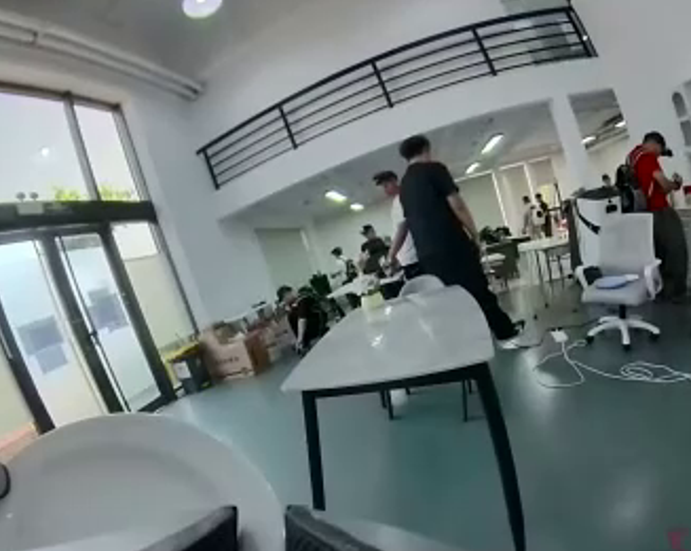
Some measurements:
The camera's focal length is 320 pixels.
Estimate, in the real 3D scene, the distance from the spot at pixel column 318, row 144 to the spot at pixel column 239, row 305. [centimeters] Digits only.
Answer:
266.0
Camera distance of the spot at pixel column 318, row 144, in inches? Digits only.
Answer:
180.2
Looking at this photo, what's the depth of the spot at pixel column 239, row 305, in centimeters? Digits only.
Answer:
482.2
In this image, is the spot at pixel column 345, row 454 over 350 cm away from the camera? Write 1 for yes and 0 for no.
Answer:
0
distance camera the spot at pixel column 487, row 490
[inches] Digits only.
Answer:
43.2
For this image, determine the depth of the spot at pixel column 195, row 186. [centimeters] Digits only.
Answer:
465.8
